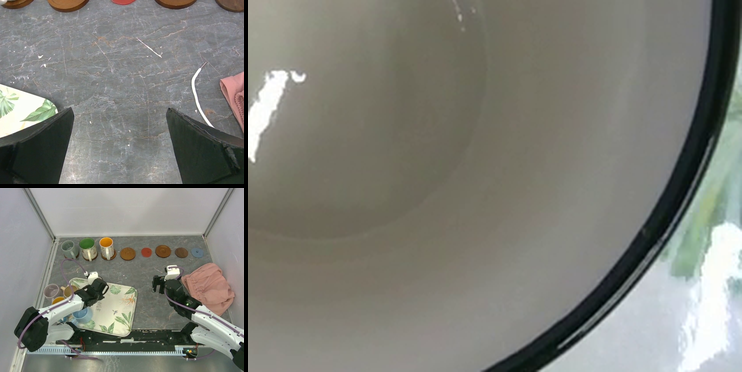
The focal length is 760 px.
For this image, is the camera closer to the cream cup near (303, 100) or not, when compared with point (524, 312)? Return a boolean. false
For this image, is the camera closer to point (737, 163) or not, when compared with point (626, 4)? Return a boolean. false
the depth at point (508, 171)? 12.3 cm
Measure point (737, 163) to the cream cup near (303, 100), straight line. 11.1 cm
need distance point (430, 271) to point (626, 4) 4.5 cm
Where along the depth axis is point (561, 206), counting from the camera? 10.5 cm
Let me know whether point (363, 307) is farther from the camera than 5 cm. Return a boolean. true
